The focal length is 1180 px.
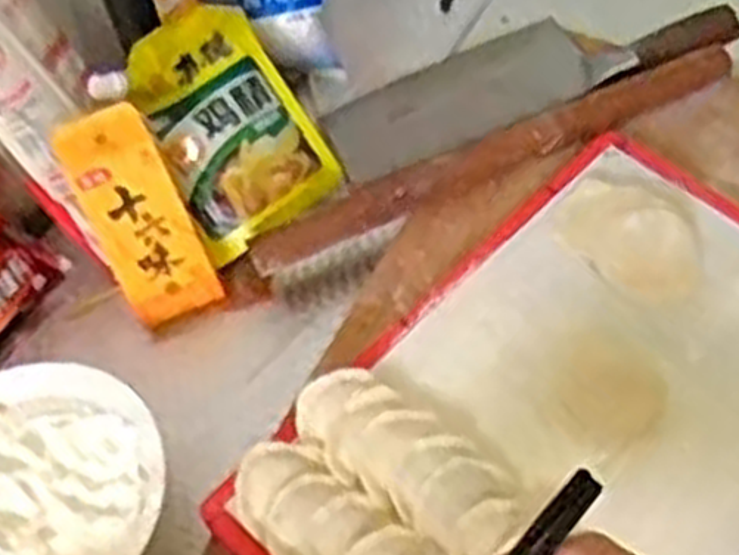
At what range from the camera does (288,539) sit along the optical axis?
67.6cm

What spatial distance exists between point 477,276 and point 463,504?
15.9 cm

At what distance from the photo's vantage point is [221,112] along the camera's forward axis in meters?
0.844

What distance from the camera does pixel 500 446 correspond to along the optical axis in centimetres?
71.4

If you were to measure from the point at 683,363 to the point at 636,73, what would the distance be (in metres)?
0.243

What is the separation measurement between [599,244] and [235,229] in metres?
0.256

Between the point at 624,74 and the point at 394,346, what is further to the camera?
the point at 624,74

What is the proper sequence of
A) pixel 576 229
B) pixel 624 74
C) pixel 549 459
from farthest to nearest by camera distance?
1. pixel 624 74
2. pixel 576 229
3. pixel 549 459

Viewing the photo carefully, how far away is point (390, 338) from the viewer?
76.2cm

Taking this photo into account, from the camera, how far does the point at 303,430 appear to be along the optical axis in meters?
0.718

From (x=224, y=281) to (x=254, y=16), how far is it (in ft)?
0.699

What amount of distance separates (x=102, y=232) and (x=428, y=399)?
0.241m

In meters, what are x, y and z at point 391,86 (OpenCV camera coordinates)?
(0.018, -0.152, 0.938)

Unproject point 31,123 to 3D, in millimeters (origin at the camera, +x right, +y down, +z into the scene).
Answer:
(-211, -98, 766)

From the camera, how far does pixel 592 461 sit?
2.311ft

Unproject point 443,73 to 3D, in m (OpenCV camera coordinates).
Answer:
(0.058, -0.162, 0.928)

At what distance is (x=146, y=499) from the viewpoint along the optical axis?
0.720 metres

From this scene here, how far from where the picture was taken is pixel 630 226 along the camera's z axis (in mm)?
770

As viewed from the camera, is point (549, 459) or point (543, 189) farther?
point (543, 189)

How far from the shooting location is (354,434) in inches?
27.97

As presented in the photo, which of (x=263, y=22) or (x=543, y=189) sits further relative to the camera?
(x=263, y=22)

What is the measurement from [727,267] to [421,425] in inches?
8.81

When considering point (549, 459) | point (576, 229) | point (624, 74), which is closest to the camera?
point (549, 459)
